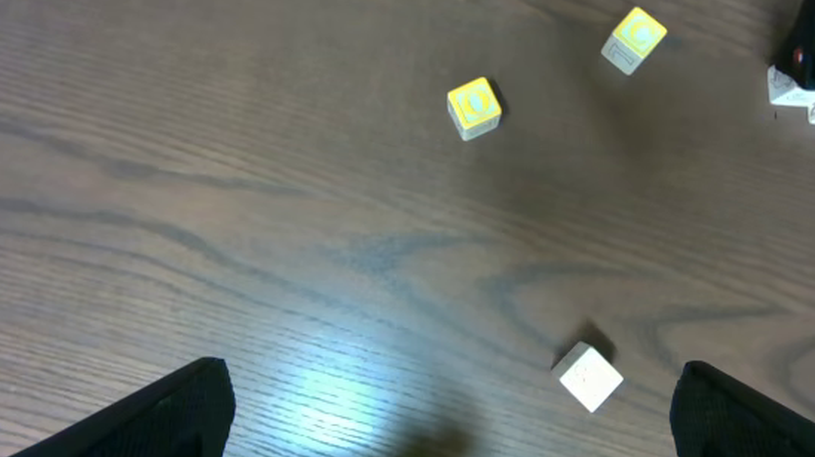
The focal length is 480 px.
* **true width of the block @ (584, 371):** 3cm.
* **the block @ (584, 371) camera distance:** 31cm.
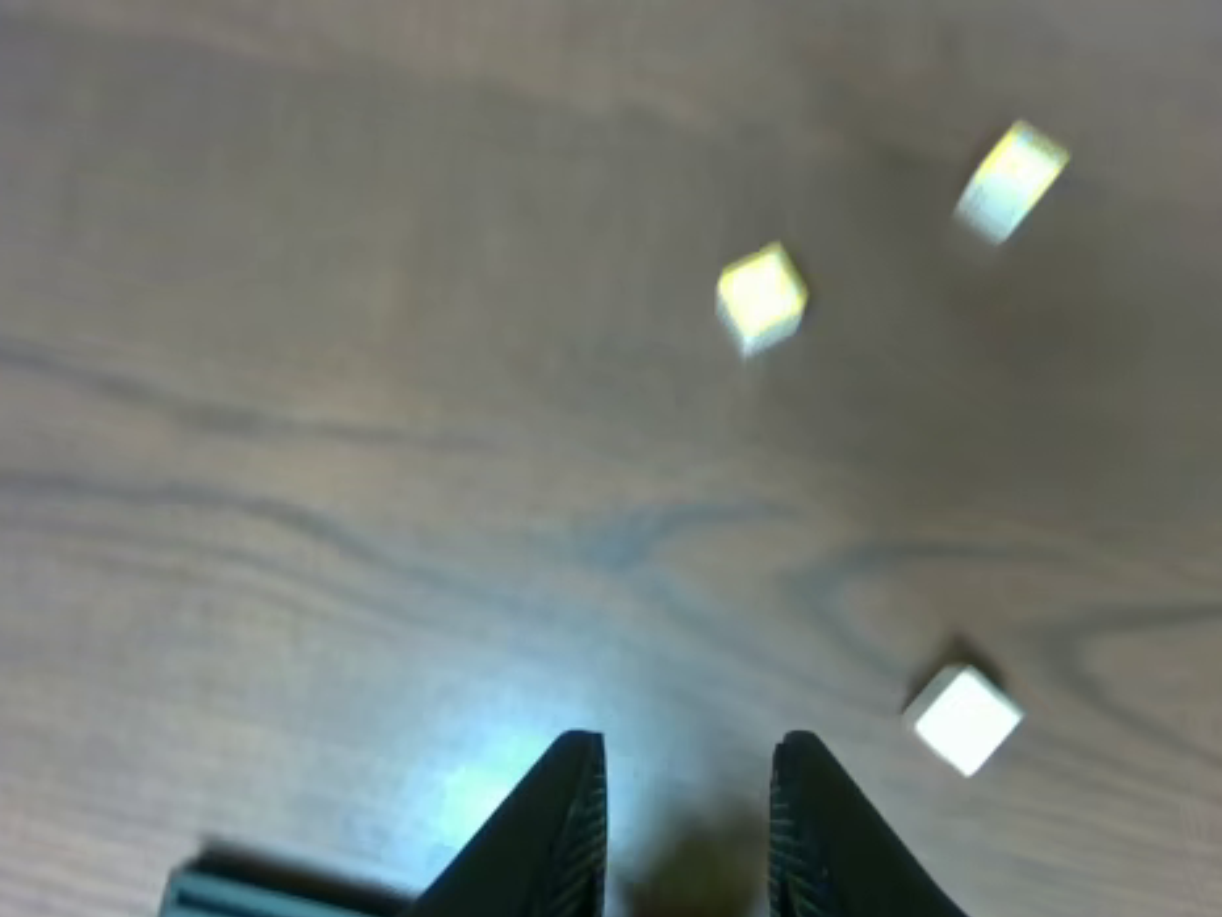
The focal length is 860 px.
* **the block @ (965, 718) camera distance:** 34cm.
